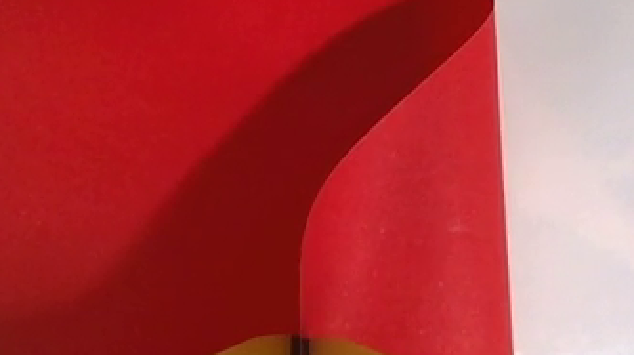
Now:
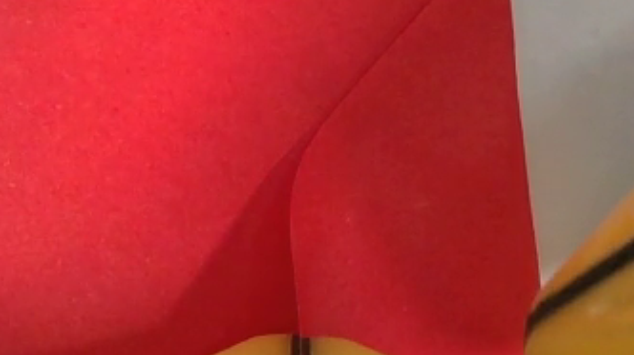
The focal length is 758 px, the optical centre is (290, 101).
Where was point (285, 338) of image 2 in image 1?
on the gripper
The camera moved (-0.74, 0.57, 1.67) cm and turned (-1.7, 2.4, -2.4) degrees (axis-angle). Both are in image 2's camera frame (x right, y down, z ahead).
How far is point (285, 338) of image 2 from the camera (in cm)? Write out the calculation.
Same point in image 1: it moves with the camera, so can't triangulate
Estimated depth ≈ 8.8 cm
